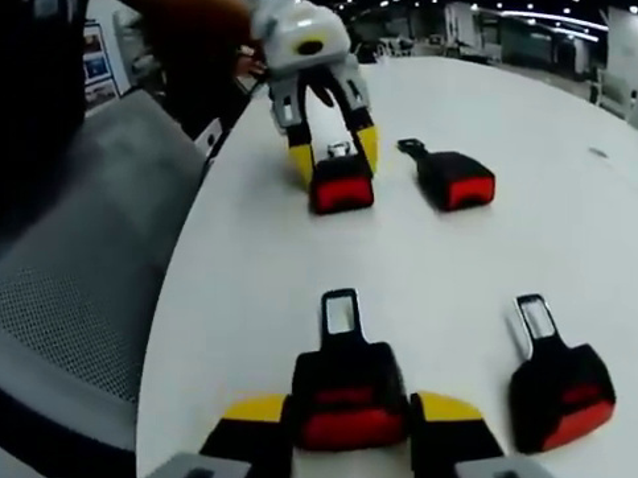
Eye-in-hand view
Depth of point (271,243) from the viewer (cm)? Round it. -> 23 cm
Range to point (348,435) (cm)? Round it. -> 9 cm
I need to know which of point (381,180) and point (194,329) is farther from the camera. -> Point (381,180)
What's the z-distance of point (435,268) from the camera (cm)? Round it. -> 17 cm
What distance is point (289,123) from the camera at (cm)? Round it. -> 25 cm
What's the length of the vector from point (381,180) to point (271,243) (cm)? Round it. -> 12 cm
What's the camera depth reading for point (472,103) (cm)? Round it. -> 46 cm
